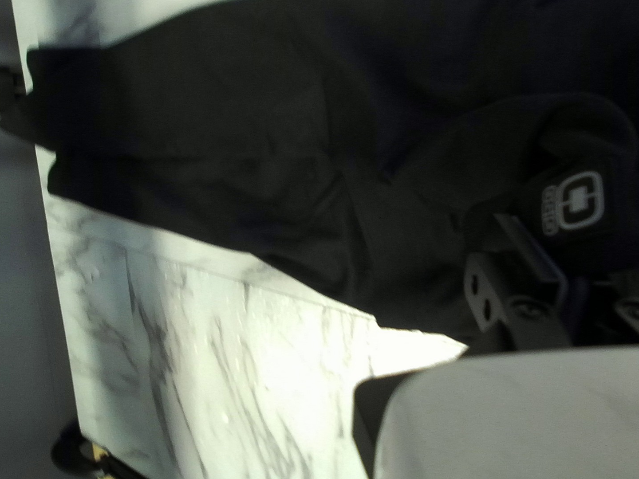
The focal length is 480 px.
**Question:** Please estimate how far the small pale logo seen at 578,202 lies from the point at 149,185. Use a full sentence.
**Answer:** Taking depth into account, the small pale logo seen at 578,202 and the point at 149,185 are 39.6 cm apart.

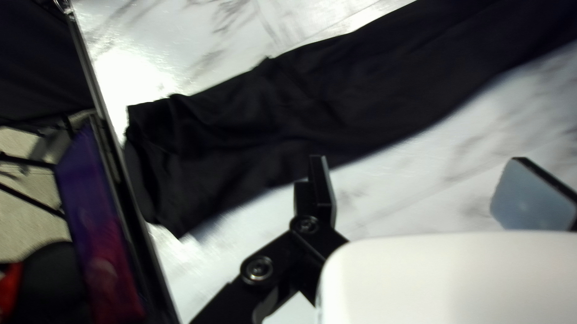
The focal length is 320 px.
**Question:** Please estimate how far the point at 333,293 lies from the point at 320,208. Use a full sentence.
**Answer:** Taking depth into account, the point at 333,293 and the point at 320,208 are 4.2 cm apart.

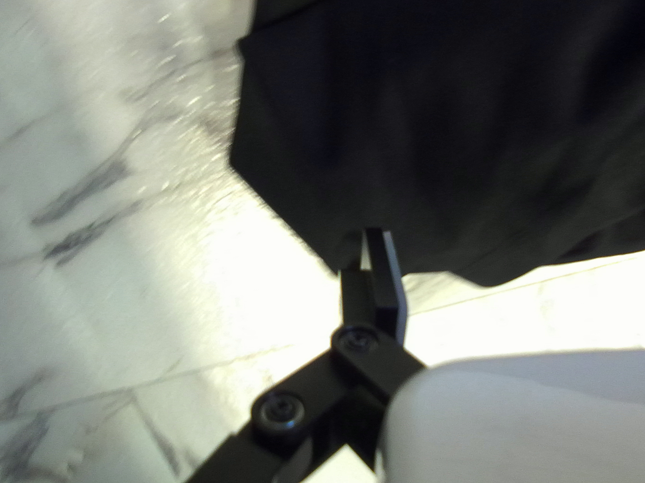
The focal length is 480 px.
**Question:** Please estimate how far the t-shirt seen at 482,134 lies from the point at 101,99. Use a full sentence.
**Answer:** Taking depth into account, the t-shirt seen at 482,134 and the point at 101,99 are 18.8 cm apart.

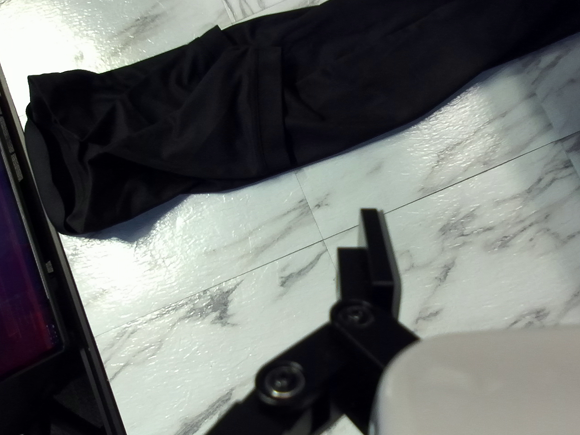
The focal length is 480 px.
**Question:** Please estimate how far the point at 511,307 lies from the t-shirt seen at 328,81. Use a full sentence.
**Answer:** Taking depth into account, the point at 511,307 and the t-shirt seen at 328,81 are 34.6 cm apart.

